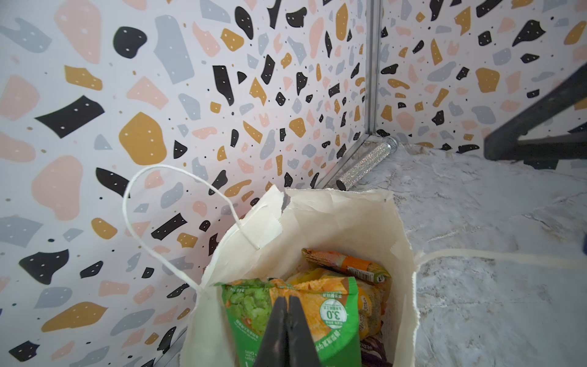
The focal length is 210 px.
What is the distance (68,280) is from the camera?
272 millimetres

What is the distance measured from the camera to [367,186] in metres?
0.563

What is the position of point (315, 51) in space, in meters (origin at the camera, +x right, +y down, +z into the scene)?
(0.060, -0.300, 0.463)

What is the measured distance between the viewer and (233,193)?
427 millimetres

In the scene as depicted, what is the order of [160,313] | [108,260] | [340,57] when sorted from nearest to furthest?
1. [108,260]
2. [160,313]
3. [340,57]

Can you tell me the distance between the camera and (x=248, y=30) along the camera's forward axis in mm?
341

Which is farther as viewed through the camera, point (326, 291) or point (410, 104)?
point (410, 104)

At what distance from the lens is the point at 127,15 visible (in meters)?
0.236

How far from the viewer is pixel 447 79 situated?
0.545 metres

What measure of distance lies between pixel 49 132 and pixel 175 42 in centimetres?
17.4

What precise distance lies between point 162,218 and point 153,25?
251 mm

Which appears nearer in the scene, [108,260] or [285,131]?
[108,260]

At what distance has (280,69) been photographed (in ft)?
1.349

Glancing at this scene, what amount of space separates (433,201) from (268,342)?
0.544 metres

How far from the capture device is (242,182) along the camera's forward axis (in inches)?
17.15

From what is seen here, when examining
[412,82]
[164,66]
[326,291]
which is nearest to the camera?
[326,291]

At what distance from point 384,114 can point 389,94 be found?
0.221 ft

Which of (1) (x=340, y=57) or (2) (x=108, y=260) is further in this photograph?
(1) (x=340, y=57)

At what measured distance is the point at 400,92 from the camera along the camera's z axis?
638mm

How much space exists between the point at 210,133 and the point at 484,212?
57.4cm

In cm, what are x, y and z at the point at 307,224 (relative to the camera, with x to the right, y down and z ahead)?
(2.6, 4.1, 29.0)

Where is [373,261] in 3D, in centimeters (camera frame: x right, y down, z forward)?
(12.0, 9.1, 29.4)

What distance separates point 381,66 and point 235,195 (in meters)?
0.573
